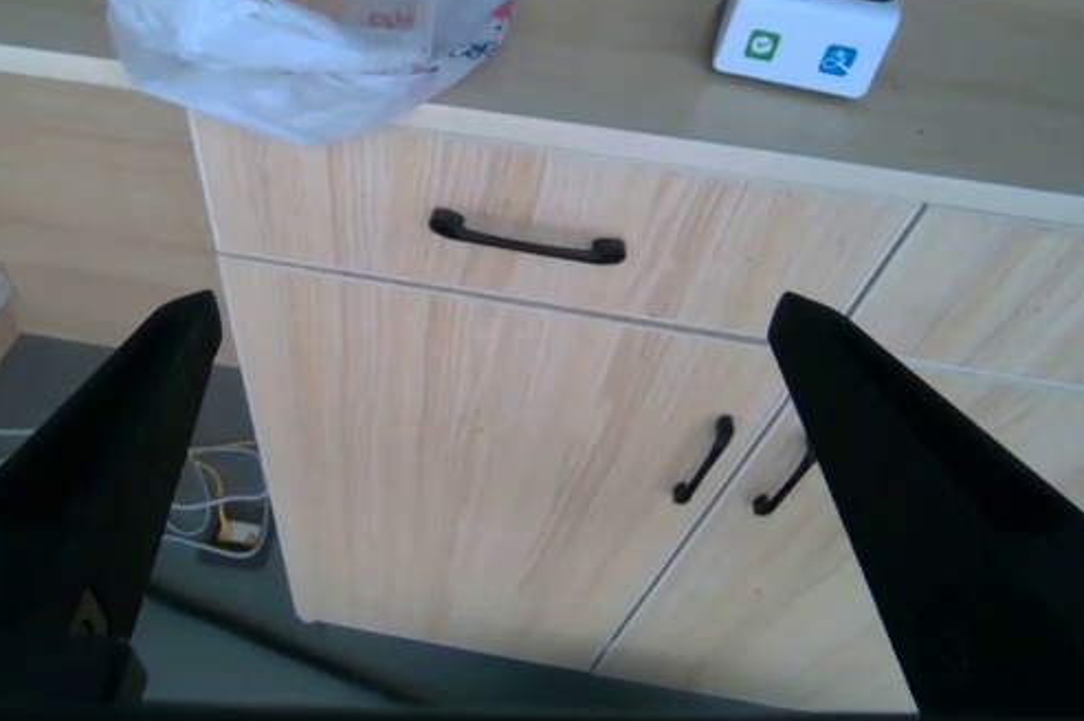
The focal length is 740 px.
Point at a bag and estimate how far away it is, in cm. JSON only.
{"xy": [313, 64], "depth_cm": 35.6}
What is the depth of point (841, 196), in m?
0.42
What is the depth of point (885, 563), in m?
0.10
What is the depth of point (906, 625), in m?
0.09
